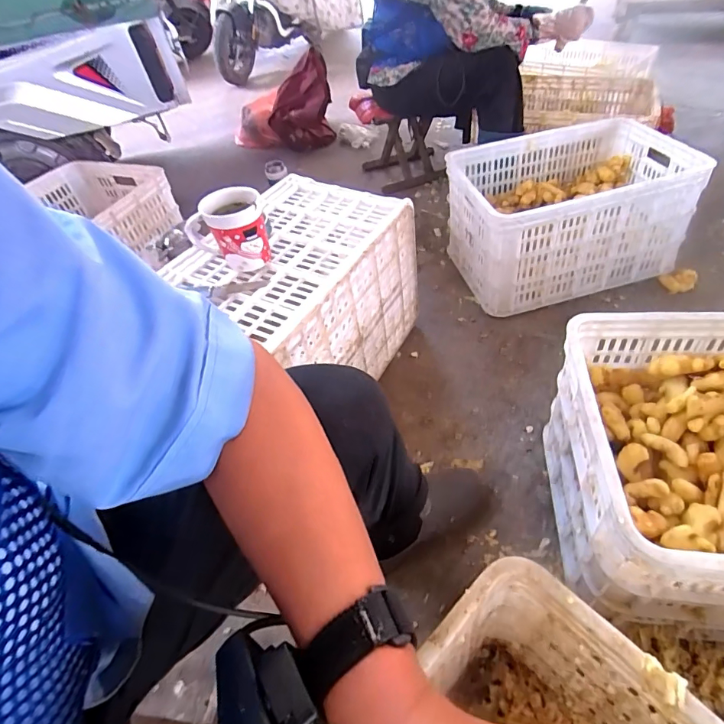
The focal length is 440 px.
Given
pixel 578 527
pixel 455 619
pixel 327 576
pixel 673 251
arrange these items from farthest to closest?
pixel 673 251 > pixel 578 527 > pixel 455 619 > pixel 327 576

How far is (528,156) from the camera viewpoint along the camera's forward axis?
43.50 inches

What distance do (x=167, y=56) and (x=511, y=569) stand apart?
1585mm

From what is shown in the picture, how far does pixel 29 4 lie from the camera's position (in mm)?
1023

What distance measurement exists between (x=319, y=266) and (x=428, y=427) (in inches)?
15.23

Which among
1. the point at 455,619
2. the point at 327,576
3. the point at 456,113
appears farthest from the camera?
the point at 456,113

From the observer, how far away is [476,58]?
3.521ft

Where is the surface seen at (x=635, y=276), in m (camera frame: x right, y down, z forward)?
(0.710, -0.225, 1.072)

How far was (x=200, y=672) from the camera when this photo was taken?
0.721 meters

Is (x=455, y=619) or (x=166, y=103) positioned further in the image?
(x=166, y=103)

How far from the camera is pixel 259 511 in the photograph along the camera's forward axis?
10.39 inches

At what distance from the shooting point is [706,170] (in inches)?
33.48

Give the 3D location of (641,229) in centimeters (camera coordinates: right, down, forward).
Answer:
(66.6, -31.8, 97.5)

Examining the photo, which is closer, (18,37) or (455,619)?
(455,619)

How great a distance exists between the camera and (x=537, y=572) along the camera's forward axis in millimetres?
433

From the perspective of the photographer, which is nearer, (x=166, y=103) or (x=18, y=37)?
(x=18, y=37)

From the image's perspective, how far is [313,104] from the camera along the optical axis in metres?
1.834

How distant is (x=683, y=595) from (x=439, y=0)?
1.331 metres

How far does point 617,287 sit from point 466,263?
38.9cm

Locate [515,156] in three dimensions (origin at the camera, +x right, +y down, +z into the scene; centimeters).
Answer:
(41.1, -55.2, 109.9)

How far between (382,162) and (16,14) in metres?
1.081

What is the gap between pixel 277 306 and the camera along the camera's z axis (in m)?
0.678

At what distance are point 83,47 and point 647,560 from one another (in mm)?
1598
